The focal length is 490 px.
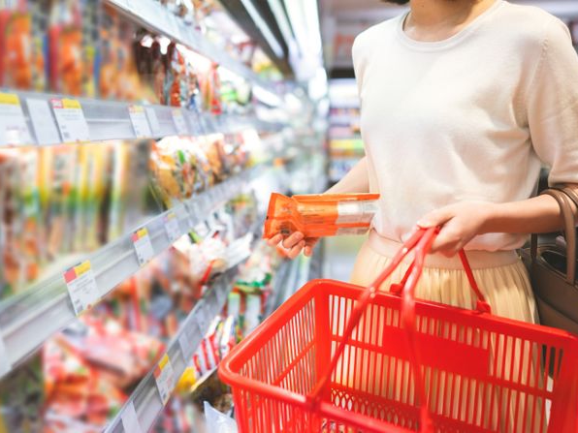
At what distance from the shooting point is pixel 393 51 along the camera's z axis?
109cm

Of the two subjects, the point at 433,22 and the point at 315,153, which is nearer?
the point at 433,22

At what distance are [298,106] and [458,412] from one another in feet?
16.1

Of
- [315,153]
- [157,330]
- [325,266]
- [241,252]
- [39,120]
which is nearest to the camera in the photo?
[39,120]

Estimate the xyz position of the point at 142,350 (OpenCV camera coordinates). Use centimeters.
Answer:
(-37, 33, 121)

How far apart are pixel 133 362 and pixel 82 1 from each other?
0.83 m

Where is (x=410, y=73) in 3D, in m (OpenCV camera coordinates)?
(0.26, -0.30, 1.04)

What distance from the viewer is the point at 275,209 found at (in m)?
0.98

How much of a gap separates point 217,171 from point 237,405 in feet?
4.90

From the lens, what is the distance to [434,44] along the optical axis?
3.32ft

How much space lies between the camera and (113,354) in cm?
112

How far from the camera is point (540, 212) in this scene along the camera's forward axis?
2.99 ft

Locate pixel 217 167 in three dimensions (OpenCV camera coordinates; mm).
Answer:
(-315, -218, 2156)

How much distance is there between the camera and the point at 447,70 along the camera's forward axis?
0.99 meters

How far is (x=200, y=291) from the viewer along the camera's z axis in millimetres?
1700

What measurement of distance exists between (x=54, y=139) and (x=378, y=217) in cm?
66

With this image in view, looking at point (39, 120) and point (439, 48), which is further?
point (439, 48)

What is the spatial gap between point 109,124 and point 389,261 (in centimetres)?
68

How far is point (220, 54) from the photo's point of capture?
1959mm

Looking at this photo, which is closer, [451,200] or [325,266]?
[451,200]

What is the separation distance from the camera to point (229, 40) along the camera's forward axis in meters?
2.65

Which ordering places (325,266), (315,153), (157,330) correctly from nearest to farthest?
(157,330) < (325,266) < (315,153)

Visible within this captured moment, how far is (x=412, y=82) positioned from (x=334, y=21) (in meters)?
5.25
